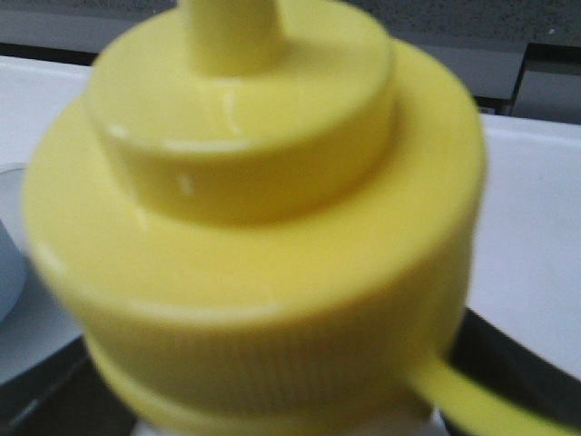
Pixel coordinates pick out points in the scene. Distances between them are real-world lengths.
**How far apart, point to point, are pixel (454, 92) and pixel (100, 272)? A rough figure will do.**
Around 6cm.

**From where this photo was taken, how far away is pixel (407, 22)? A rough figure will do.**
29cm from the camera.

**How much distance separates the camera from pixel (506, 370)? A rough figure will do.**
8cm from the camera.

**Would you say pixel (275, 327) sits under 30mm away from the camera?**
No

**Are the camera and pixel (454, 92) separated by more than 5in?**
No

